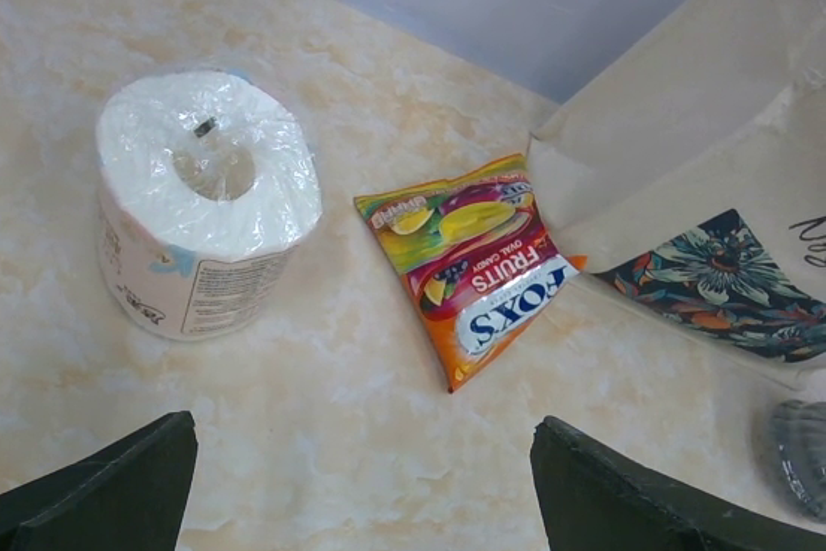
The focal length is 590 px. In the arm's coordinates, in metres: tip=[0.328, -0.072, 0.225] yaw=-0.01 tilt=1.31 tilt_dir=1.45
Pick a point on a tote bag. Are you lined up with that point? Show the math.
Tote bag: pixel (707, 191)
Where the gripper would land if it went straight down: (215, 529)
Offset right in the image ≈ 0.262 m
Offset up in the image ≈ 0.204 m
Image right, in the arm's axes = (cos(yaw), sin(yaw)) = (cos(-0.01), sin(-0.01)) = (1.000, -0.010)
Image up, in the arm's axes = (-sin(yaw), cos(yaw)) = (0.010, 1.000)
Move = offset right · image right + offset up · image up = 0.262 · (1.000, -0.010) + 0.204 · (0.010, 1.000) = (0.264, 0.201) m
Goal = tip + move = (0.328, -0.072) + (0.264, 0.201) = (0.592, 0.129) m
Length of the move = √(0.264² + 0.201²) = 0.332 m
Lined up (within 0.02 m)? 0.332 ≥ 0.02, so no
